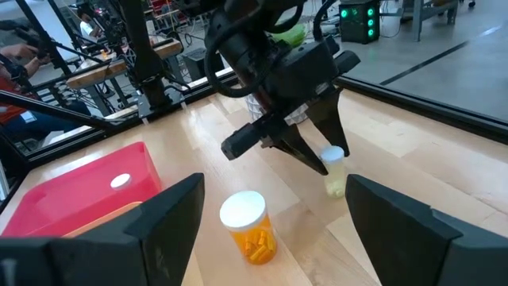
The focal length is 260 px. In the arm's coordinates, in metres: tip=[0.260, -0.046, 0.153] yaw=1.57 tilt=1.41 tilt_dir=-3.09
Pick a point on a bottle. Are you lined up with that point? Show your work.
Bottle: at (333, 170)
Spot straight below the gripper: below the image
Gap right in the image ≈ 0.048 m
Gap up in the image ≈ 0.150 m
Image right, in the arm's axes = (cos(yaw), sin(yaw)) = (cos(1.57), sin(1.57)) = (0.001, 1.000)
Image up, in the arm's axes = (-sin(yaw), cos(yaw)) = (-1.000, 0.001)
Move = gap right · image right + gap up · image up = 0.048 · (0.001, 1.000) + 0.150 · (-1.000, 0.001) = (-0.150, 0.048) m
New position = tip + move = (0.260, -0.046) + (-0.150, 0.048) = (0.110, 0.002) m
Distance to move = √((-0.150)² + 0.048²) = 0.157 m
Lined up (within 0.02 m)? 0.157 ≥ 0.02, so no
